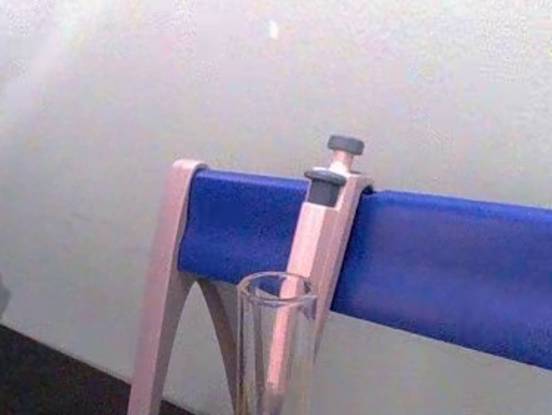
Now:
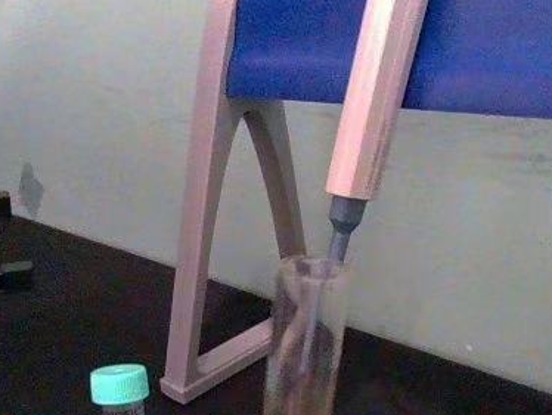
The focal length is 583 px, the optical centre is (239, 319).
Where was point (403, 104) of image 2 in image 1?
[332, 306]
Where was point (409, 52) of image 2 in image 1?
[334, 270]
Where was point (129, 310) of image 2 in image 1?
out of view
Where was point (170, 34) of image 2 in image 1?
[135, 177]
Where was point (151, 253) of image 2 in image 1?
[110, 368]
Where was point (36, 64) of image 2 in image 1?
[8, 183]
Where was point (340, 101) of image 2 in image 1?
[277, 293]
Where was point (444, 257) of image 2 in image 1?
[381, 407]
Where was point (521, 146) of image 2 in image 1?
hidden
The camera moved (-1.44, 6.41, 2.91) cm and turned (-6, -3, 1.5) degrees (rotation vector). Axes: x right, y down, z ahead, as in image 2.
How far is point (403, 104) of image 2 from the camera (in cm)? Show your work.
Match in image 1: (332, 306)
Lens distortion: small
Corrected for the turn = (332, 306) rotated by (6, 3, -1.5) degrees = (363, 241)
Parallax in y = 241 − 104 = 137 px
Pixels from centre = 241 − 319 = -78 px
Depth = (focal length × move down − pixels from centre × move ahead) ÷ parallax = (583 × 6.41 − (-78) × 2.91) ÷ 137 = (3737.03 − (-226.98)) ÷ 137 = 3964.01 ÷ 137 = 28.9 cm
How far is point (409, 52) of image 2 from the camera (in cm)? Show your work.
Match in image 1: (334, 270)
Lens distortion: small
Corrected for the turn = (334, 270) rotated by (6, 3, -1.5) degrees = (365, 204)
Parallax in y = 204 − 52 = 152 px
Pixels from centre = 204 − 319 = -115 px
Depth = (focal length × move down − pixels from centre × move ahead) ÷ parallax = (583 × 6.41 − (-115) × 2.91) ÷ 152 = (3737.03 − (-334.65)) ÷ 152 = 4071.68 ÷ 152 = 26.8 cm
